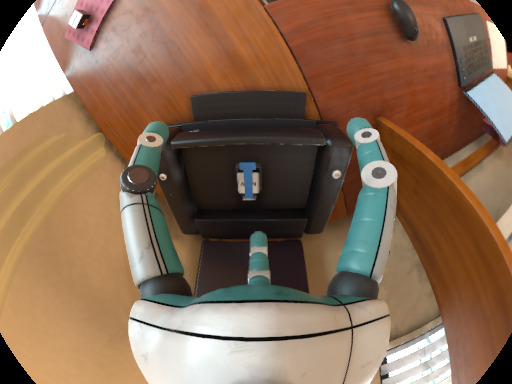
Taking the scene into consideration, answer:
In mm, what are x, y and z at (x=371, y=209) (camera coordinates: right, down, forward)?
(43, 7, 56)

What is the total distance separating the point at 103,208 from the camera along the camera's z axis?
13.03 inches

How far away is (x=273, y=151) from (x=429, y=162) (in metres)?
0.296

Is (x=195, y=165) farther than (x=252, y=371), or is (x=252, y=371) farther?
(x=195, y=165)

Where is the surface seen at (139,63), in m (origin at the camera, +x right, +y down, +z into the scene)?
(-0.253, -0.279, 0.249)

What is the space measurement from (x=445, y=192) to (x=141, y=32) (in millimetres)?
644

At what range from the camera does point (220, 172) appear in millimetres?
355

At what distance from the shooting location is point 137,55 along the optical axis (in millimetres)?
236

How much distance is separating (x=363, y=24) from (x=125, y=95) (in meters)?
0.553

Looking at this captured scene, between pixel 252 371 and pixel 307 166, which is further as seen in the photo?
pixel 307 166

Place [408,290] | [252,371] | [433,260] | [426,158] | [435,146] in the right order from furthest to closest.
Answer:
[435,146] > [408,290] > [433,260] > [426,158] > [252,371]

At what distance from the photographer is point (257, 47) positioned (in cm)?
25.5

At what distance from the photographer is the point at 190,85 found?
300 millimetres

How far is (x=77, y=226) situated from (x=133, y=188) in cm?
40.9

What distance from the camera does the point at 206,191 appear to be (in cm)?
38.9

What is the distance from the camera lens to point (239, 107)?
33.0 cm

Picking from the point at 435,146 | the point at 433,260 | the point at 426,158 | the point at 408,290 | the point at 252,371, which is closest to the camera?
the point at 252,371

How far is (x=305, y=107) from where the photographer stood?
328 millimetres

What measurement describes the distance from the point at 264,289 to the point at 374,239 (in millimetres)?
43

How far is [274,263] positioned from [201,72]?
0.451 meters

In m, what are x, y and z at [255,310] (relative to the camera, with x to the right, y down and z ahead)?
(0.000, 0.019, 0.024)

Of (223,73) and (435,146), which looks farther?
(435,146)

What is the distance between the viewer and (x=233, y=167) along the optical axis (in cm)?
34.8
